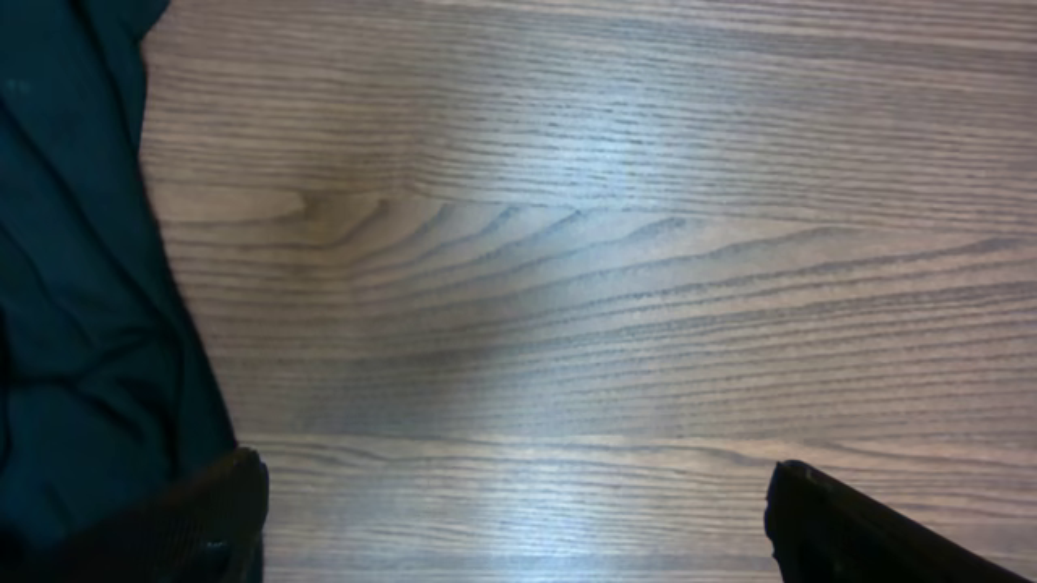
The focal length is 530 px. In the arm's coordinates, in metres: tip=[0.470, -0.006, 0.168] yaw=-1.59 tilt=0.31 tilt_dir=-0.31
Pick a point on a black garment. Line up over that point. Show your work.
Black garment: at (114, 415)
Going straight down, the gripper lands at: (487, 305)
Error right in the image ≈ -0.179 m
Error up in the image ≈ -0.050 m
Image right, in the arm's axes = (cos(yaw), sin(yaw)) = (cos(-1.59), sin(-1.59)) = (-0.019, -1.000)
Image up, in the arm's axes = (-sin(yaw), cos(yaw)) = (1.000, -0.019)
Move = error right × image right + error up × image up = -0.179 × (-0.019, -1.000) + (-0.050) × (1.000, -0.019) = (-0.047, 0.180) m
New position = tip + move = (0.470, -0.006) + (-0.047, 0.180) = (0.423, 0.174) m
Length of the move = √((-0.047)² + 0.180²) = 0.186 m
Already lined up (within 0.02 m)? 0.186 ≥ 0.02, so no
